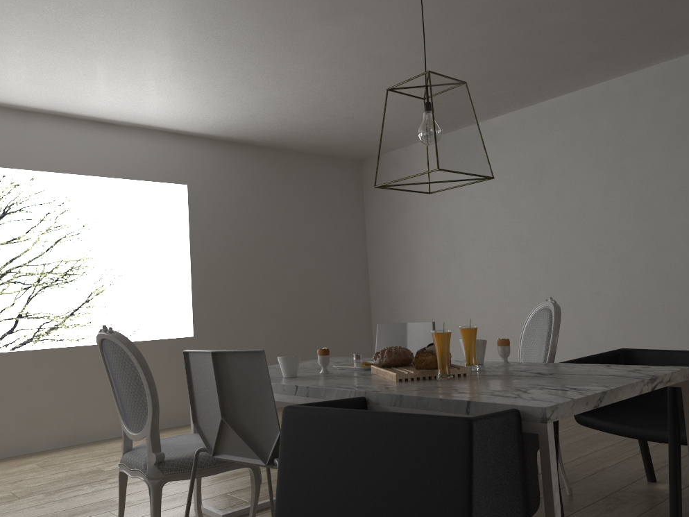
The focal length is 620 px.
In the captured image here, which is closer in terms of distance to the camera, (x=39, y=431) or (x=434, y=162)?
(x=39, y=431)

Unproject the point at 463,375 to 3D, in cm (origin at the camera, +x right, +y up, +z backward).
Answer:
(41, -40, -213)

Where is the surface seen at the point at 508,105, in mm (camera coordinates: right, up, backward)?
(1316, 1221, -4925)

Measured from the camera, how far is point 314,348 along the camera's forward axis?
19.1ft

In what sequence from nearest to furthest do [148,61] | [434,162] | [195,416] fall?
[195,416] < [148,61] < [434,162]

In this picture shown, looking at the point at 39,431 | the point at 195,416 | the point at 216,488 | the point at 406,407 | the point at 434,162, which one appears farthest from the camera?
the point at 434,162

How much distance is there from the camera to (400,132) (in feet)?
18.1

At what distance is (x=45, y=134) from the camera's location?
14.5ft

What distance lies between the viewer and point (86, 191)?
4.98 m

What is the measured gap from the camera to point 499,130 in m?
5.19

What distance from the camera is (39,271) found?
15.4 ft

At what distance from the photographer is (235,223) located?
5392 millimetres

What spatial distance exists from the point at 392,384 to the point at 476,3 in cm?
216

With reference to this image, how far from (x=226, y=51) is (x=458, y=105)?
75.4 inches

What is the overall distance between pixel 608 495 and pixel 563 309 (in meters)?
2.34

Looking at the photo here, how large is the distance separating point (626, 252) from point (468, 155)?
109 inches

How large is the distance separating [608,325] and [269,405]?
3.47 m

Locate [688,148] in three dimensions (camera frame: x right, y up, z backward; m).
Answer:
(2.27, 0.73, -4.07)

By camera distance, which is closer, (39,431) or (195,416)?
(195,416)

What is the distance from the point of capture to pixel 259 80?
4057 mm

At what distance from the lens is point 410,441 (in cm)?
137

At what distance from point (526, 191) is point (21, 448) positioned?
4162 mm

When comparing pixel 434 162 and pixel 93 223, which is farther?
pixel 434 162
